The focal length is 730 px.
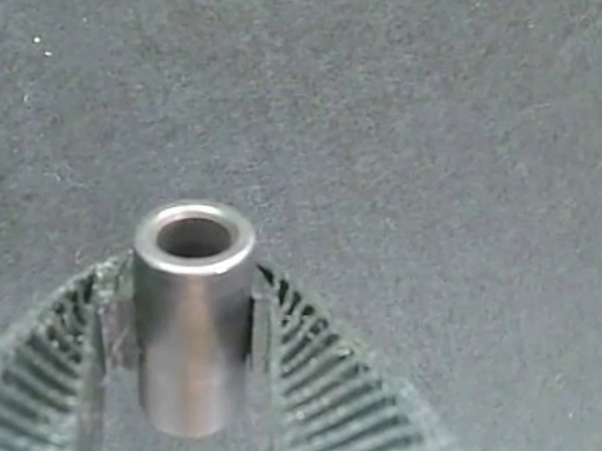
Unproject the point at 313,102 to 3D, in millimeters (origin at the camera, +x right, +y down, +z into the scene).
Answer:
(4, -35, 210)

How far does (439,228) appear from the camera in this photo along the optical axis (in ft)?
0.757

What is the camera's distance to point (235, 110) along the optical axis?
0.199m

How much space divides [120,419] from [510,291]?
12.7 cm

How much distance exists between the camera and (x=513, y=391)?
245mm

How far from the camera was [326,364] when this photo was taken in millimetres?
104

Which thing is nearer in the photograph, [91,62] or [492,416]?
[91,62]

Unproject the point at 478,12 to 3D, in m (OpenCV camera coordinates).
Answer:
(0.056, -0.067, 0.237)

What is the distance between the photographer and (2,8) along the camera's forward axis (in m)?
0.169

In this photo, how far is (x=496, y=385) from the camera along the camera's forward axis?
0.241 m

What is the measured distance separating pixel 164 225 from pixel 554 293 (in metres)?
0.169

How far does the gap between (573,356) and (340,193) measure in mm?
101

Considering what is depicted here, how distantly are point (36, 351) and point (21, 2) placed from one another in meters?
0.107

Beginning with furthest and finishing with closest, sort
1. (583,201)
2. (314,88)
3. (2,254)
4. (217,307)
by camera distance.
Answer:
1. (583,201)
2. (314,88)
3. (2,254)
4. (217,307)

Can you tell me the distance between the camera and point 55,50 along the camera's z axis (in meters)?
0.176

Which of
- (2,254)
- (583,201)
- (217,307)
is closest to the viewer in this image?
(217,307)

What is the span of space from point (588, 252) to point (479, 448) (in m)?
0.074

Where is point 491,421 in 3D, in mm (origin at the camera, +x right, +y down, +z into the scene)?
(57, 59, 241)

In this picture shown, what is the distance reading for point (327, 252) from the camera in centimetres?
21.3

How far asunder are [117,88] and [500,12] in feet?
0.422

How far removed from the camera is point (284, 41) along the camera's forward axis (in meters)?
0.206

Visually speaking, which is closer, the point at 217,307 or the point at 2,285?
the point at 217,307
